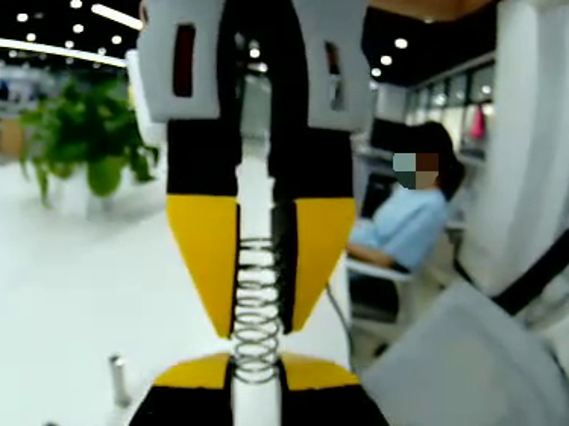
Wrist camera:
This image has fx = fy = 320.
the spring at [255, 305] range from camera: 10 centimeters
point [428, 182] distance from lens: 109 centimeters
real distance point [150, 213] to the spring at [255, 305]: 67 centimeters
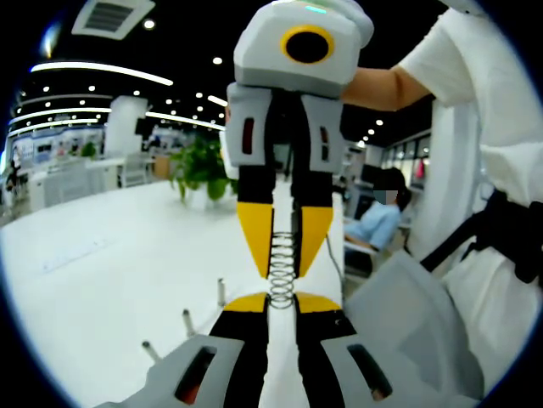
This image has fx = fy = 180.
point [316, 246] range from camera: 11 centimeters
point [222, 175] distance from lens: 64 centimeters
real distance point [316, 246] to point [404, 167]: 529 centimeters
